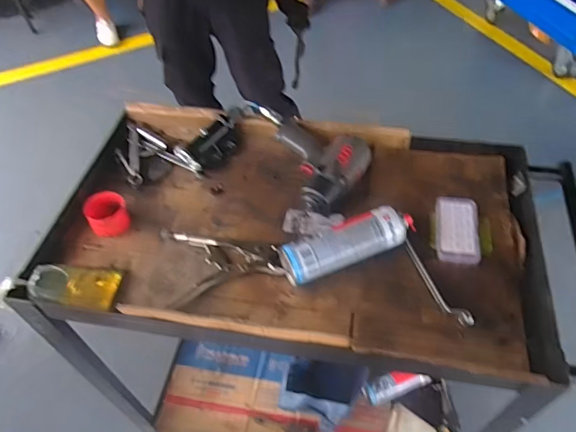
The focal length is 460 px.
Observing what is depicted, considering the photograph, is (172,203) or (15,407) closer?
(172,203)

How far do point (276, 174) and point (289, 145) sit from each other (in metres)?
0.06

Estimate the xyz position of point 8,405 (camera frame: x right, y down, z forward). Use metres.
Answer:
(-0.889, 0.606, 1.503)

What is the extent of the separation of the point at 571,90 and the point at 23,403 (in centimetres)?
278.2

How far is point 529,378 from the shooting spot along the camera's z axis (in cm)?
58.9

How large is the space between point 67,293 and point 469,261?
64.6 cm

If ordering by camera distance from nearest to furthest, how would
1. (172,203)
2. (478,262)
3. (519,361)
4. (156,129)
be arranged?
(519,361) < (478,262) < (172,203) < (156,129)

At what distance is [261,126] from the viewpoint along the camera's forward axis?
0.95 m

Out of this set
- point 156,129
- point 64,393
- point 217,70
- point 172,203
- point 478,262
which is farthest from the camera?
point 217,70

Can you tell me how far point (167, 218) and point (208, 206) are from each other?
0.08m

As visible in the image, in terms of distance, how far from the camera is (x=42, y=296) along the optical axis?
746mm

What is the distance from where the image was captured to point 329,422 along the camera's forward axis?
1290 millimetres

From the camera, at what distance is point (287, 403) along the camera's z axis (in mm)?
1297

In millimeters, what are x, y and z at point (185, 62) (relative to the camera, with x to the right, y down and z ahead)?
(-368, -554, 1695)

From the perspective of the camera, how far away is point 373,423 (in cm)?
132.2

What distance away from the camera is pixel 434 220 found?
0.80 m

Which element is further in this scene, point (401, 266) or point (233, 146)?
point (233, 146)

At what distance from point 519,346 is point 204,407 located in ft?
3.25

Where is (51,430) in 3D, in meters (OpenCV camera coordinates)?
(-0.712, 0.647, 1.415)

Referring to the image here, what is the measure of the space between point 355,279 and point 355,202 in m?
0.17

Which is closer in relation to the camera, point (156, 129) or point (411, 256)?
point (411, 256)

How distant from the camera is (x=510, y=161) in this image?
0.88 m

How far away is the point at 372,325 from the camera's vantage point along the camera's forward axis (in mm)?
691
